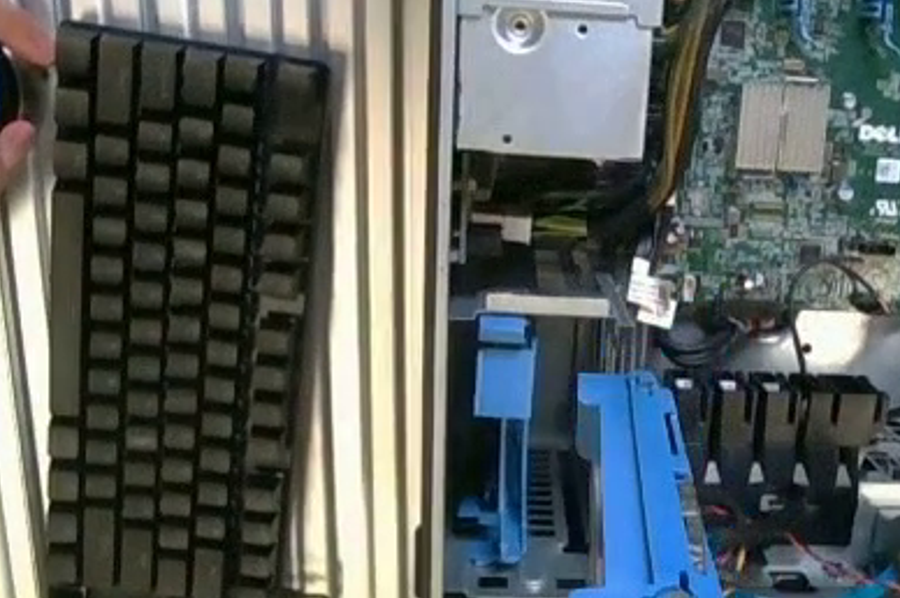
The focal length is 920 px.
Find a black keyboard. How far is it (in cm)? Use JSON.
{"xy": [186, 144], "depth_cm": 43.1}
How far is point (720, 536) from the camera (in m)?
0.420
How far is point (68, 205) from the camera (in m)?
0.437
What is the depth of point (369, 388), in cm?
50.4
